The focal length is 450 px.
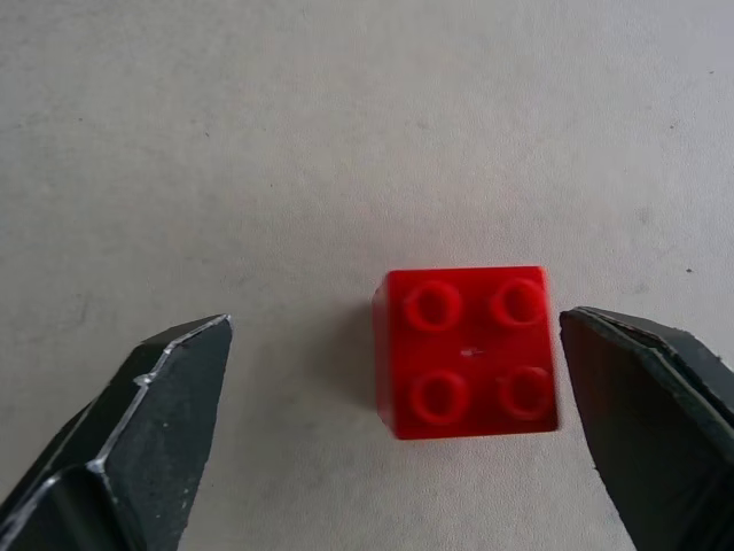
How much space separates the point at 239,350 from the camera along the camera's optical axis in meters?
0.11

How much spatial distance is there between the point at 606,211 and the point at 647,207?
0.042 feet

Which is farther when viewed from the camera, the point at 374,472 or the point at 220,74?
the point at 220,74

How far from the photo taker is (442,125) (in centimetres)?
13.1

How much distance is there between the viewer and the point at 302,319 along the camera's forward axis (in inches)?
4.61

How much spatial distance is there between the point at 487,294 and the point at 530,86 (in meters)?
0.08

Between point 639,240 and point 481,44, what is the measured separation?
7.5cm

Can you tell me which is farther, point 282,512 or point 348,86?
point 348,86

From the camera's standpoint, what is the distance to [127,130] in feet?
0.41

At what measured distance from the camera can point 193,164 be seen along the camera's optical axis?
12.5 centimetres

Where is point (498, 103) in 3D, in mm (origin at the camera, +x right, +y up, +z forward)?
(41, 51, 134)

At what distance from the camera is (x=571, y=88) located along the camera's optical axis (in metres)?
0.14

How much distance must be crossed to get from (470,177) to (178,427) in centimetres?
9.8

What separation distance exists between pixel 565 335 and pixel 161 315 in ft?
0.32

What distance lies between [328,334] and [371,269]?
0.02 meters

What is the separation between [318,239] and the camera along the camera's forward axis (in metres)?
0.12

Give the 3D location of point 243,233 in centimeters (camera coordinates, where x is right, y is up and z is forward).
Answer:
(-3.1, 1.1, 12.2)

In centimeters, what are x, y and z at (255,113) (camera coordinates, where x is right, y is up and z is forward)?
(-3.0, 4.6, 12.9)

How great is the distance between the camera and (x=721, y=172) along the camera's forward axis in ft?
0.43

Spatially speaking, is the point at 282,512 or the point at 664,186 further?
the point at 664,186

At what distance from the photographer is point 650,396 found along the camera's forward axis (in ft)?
0.22
